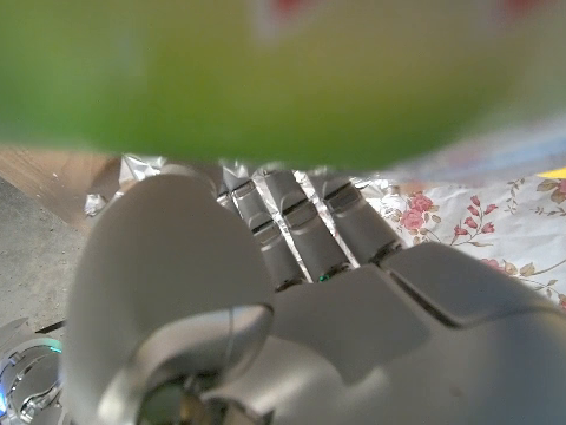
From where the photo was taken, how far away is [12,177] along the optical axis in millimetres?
170

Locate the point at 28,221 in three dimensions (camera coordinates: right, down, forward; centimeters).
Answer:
(-66.6, 2.1, 61.7)

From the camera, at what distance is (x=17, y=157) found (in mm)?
145

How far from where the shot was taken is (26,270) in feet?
1.97

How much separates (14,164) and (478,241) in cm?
75.0

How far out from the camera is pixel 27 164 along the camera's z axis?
15.7cm

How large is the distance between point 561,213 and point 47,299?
1113mm

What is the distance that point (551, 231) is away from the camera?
52.1cm

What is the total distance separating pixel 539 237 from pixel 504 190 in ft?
0.31

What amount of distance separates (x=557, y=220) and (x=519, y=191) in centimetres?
6.8

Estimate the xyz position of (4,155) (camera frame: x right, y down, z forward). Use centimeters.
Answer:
(-16.5, -3.1, 13.9)

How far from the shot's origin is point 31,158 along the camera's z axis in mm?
150

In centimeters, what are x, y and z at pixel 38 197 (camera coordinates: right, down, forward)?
(-23.4, -1.3, 22.6)

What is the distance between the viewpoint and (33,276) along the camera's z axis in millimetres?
608

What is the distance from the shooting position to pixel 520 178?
549 millimetres

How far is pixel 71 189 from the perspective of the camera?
0.728ft
